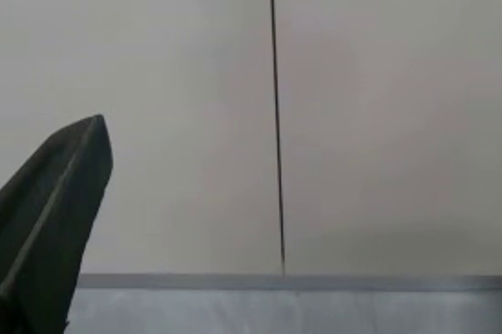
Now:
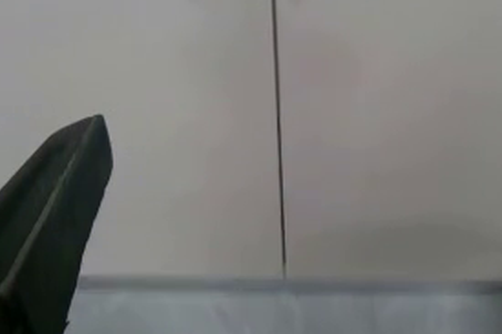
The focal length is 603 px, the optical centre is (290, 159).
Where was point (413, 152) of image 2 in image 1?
[414, 144]
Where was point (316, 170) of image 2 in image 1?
[316, 163]
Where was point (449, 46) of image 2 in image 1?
[451, 34]
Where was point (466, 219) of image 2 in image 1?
[468, 213]
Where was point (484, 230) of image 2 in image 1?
[486, 225]
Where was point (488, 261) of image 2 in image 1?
[490, 257]
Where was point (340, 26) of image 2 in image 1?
[339, 13]
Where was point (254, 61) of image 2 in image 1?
[252, 50]
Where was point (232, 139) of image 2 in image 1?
[230, 131]
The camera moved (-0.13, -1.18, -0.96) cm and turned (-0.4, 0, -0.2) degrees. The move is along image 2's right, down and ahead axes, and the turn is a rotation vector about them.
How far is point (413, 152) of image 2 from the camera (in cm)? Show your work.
In image 1: (414, 144)
Lens distortion: small
With the camera's turn undone = (414, 144) rotated by (0.4, 0, 0.2) degrees = (414, 140)
Disparity in y = 140 - 152 = -12 px
Pixels from centre = 140 - 159 = -19 px
Depth = (focal length × move down - pixels from centre × move ahead) / disparity = (603 × (-1.18) - (-19) × (-0.96)) / (-12) = (-711.54 - 18.24) / (-12) = -729.78 / (-12) = 60.8 cm
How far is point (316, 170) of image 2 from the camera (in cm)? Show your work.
In image 1: (316, 163)
Lens distortion: small
With the camera's turn undone = (316, 163) rotated by (0.4, 0, 0.2) degrees = (316, 159)
Disparity in y = 159 - 170 = -11 px
Pixels from centre = 159 - 159 = 0 px
Depth = (focal length × move down - pixels from centre × move ahead) / disparity = (603 × (-1.18) - 0 × (-0.96)) / (-11) = (-711.54 - 0) / (-11) = -711.54 / (-11) = 64.7 cm
